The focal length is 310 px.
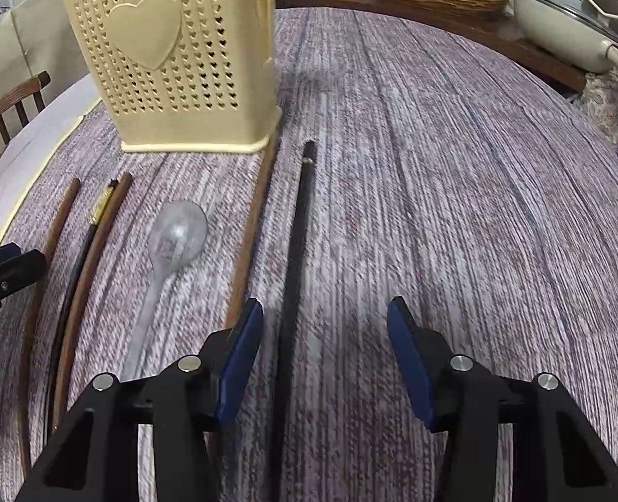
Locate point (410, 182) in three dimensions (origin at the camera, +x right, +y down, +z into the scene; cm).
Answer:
(6.3, -4.2, 17.9)

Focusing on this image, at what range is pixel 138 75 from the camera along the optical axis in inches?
6.07

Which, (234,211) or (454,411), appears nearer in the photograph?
(454,411)

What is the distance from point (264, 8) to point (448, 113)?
0.572ft

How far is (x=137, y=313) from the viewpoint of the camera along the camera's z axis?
0.449ft

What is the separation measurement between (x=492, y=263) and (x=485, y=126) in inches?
5.72

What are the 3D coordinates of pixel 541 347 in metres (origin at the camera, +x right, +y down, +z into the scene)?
(0.114, 0.051, 0.116)

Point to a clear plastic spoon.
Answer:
[177,234]

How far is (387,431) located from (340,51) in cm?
36.7

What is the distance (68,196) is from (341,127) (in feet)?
0.723

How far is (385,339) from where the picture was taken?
0.419ft

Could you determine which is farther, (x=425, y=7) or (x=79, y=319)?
(x=425, y=7)

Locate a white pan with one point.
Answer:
(559,29)

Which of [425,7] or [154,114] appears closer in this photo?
[154,114]

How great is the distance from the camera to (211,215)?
0.559 feet

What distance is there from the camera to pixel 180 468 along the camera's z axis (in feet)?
0.154

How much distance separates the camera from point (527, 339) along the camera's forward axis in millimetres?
119

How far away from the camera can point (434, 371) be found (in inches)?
2.94

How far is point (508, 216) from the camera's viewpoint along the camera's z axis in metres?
0.163

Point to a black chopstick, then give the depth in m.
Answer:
(297, 229), 0.163 m

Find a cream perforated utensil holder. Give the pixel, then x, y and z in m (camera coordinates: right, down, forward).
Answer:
(175, 54), at (-0.080, -0.112, 0.140)
